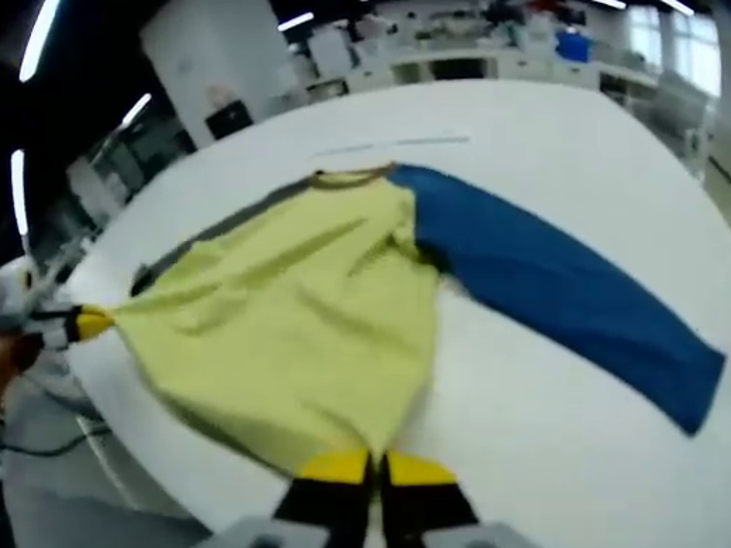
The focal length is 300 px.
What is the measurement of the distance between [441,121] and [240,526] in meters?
0.59

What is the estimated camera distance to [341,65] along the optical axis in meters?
2.00

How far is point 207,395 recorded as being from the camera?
18.4cm

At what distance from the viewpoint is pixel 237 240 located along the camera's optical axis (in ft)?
1.21

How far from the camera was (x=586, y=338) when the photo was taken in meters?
0.16

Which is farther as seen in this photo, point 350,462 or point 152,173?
point 152,173

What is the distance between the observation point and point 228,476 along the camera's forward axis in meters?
0.17

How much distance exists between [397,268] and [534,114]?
46.2 centimetres

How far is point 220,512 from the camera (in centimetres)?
15.1

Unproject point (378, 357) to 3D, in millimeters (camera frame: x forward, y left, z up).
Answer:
(186, -8, -54)

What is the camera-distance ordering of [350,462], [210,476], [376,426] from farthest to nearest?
[210,476] > [376,426] > [350,462]

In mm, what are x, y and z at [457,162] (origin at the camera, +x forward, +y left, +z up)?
(370, -122, 154)

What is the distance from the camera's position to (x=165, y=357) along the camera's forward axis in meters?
0.22

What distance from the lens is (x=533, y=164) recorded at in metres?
0.33

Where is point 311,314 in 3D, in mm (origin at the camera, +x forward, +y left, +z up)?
(227, 42, -32)

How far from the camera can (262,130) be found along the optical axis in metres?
0.96

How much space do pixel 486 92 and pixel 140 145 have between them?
544.6cm

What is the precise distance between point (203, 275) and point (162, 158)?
5110mm

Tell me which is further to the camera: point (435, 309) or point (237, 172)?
point (237, 172)

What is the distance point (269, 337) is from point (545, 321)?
0.21m

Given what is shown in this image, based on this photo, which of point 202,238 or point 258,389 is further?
point 202,238

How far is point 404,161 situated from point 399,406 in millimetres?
355

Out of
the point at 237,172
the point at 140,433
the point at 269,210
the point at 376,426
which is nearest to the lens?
the point at 376,426
